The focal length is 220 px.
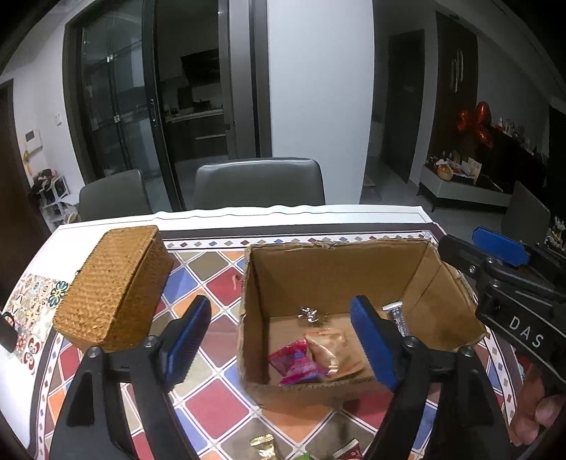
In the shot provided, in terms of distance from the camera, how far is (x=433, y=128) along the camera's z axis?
1.65 m

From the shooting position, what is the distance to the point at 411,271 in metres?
0.26

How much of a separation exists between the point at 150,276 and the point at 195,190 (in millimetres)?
330

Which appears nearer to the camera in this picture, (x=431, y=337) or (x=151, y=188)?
(x=431, y=337)

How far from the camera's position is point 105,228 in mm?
545

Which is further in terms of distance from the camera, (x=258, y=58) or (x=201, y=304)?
(x=258, y=58)

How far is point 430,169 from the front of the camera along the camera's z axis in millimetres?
1812

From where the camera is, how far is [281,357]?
243 millimetres

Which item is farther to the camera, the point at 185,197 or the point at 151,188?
the point at 185,197

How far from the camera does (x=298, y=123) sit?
1.10 metres

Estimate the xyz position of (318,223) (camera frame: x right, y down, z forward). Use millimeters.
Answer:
(92, -41, 517)

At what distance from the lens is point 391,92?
2341mm

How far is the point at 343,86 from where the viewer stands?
0.94 m

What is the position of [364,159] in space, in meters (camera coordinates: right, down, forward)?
(0.532, -0.510, 1.236)

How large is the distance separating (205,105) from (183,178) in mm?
1337

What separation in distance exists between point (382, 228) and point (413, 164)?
2370 mm

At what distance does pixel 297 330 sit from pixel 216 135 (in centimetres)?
319.8

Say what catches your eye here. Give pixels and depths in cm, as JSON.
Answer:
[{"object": "cardboard box", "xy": [452, 300], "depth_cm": 18.3}, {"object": "pink snack packet", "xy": [297, 362], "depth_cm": 22.7}]
